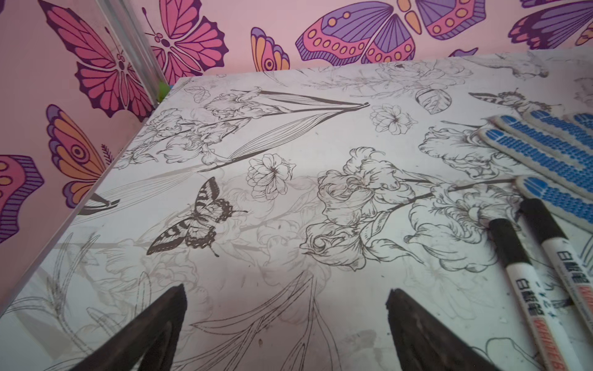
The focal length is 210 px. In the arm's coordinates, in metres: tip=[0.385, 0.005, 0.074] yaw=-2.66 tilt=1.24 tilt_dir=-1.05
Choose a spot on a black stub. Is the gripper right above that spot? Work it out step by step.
Black stub: pixel (511, 253)
Going straight down, the gripper lands at: (291, 332)
Error right in the picture: about 0.158 m
Error up in the picture: about 0.038 m
Picture right, in the arm's axes = (cos(yaw), sin(yaw)) = (cos(-2.66), sin(-2.66)) = (-0.886, -0.463)
Picture up, in the arm's axes = (-sin(yaw), cos(yaw)) = (0.463, -0.886)
Move = error right * picture right + error up * picture up = 0.158 * (-0.886, -0.463) + 0.038 * (0.463, -0.886) = (-0.122, -0.107) m
Goal = tip + move = (0.385, 0.005) + (-0.122, -0.107) = (0.263, -0.102) m
Distance to move = sqrt((-0.122)^2 + (-0.107)^2) = 0.162 m
Lined up (within 0.02 m)? 0.162 >= 0.02, so no
